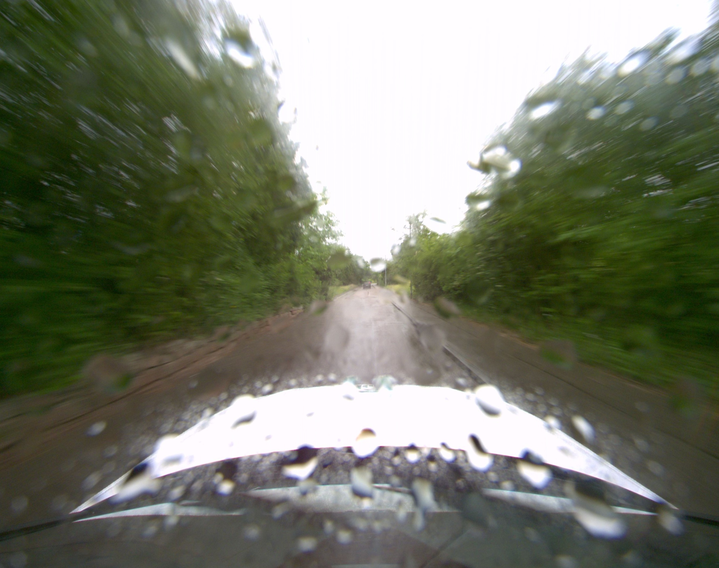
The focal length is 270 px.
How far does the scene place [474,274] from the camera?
844 cm

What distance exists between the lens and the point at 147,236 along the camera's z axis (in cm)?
383

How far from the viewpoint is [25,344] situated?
251 cm

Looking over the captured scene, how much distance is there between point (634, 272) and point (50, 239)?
7.09 meters

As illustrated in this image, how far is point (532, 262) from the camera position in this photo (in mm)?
6169

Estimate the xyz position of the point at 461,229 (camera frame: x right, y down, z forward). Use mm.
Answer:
(3432, -1859, 9517)

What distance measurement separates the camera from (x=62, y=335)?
8.99 feet

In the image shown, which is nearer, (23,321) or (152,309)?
(23,321)

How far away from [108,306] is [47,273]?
2.16 feet

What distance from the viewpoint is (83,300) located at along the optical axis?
2901mm

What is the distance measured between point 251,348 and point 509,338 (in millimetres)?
6076

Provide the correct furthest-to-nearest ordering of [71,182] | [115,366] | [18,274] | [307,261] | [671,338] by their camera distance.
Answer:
[307,261], [671,338], [115,366], [71,182], [18,274]

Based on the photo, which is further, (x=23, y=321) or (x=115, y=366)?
(x=115, y=366)

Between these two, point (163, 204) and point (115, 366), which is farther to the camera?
point (163, 204)

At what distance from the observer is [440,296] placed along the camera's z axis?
13.9m

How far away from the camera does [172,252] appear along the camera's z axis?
4.07 metres

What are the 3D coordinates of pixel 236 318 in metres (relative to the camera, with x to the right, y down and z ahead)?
(-2.83, 0.79, 5.94)

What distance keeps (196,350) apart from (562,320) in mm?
7182

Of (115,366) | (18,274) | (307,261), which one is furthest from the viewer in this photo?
(307,261)

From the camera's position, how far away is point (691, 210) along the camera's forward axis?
9.99 feet

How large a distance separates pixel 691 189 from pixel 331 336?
708 cm

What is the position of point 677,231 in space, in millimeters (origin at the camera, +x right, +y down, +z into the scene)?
(4116, -660, 3542)

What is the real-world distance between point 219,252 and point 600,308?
8400mm
